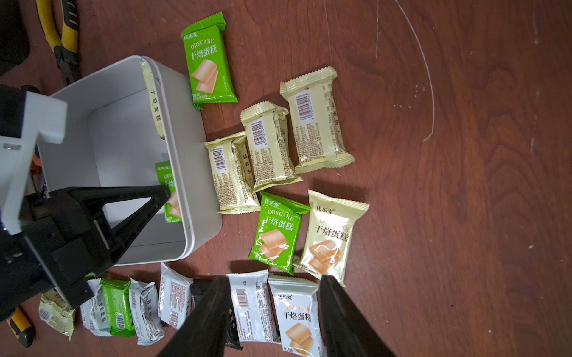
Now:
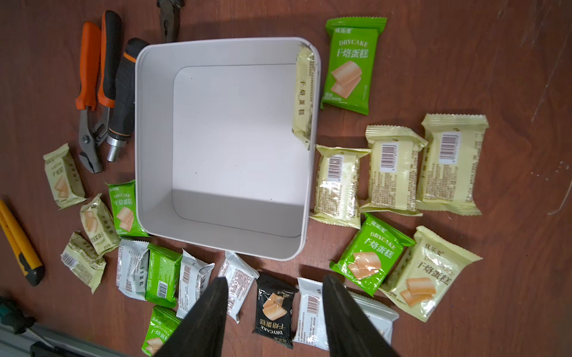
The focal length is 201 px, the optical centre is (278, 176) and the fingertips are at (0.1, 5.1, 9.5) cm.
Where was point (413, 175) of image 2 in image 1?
[281, 143]
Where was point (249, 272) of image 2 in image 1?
[182, 281]
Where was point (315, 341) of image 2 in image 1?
[255, 336]
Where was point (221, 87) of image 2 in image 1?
[121, 119]
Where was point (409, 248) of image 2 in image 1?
[305, 215]
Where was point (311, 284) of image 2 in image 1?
[237, 278]
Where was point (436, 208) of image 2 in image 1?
[314, 168]
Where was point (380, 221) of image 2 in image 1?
[274, 197]
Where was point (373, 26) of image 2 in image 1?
[213, 23]
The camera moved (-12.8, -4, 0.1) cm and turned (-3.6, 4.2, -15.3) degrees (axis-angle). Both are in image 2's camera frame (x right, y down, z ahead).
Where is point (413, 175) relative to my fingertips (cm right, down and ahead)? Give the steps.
Same point in image 1: (281, 143)
Lens distortion: small
With the camera's turn undone = (281, 143) rotated by (3.6, -4.2, 15.3) degrees = (277, 130)
Parallax in x = 277 − 413 = -136 px
Pixels from centre = 277 − 278 = -1 px
Depth = (focal length × move right − pixels from centre × move ahead) / parallax = (201 × (-12.8) − (-1) × 0.1) / (-136) = (-2572.8 − (-0.1)) / (-136) = -2572.7 / (-136) = 18.9 cm
Right of the camera = (x − centre x) × depth / focal length = (413 − 278) × 18.9 / 201 = 12.7 cm
Down from the camera = (y − centre y) × depth / focal length = (175 − 176) × 18.9 / 201 = -0.1 cm
Offset = (right, down, depth) − fingertips = (12.7, -0.1, 18.9) − (0.1, 5.1, 9.5) = (12.6, -5.2, 9.4) cm
If I closed now, would that point be between the fingertips? no
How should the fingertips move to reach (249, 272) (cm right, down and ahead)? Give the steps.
Same point in image 1: (182, 281)
Lens distortion: small
With the camera's turn undone = (182, 281) rotated by (3.6, -4.2, 15.3) degrees = (143, 239)
Parallax in x = 143 − 249 = -106 px
Pixels from centre = 143 − 278 = -135 px
Depth = (focal length × move right − pixels from centre × move ahead) / parallax = (201 × (-12.8) − (-135) × 0.1) / (-106) = (-2572.8 − (-13.5)) / (-106) = -2559.3 / (-106) = 24.1 cm
Right of the camera ≈ -3.5 cm
Down from the camera ≈ 10.8 cm
Offset = (right, down, depth) − fingertips = (-3.5, 10.8, 24.1) − (0.1, 5.1, 9.5) = (-3.6, 5.7, 14.6) cm
If I closed now, would that point be between the fingertips? no
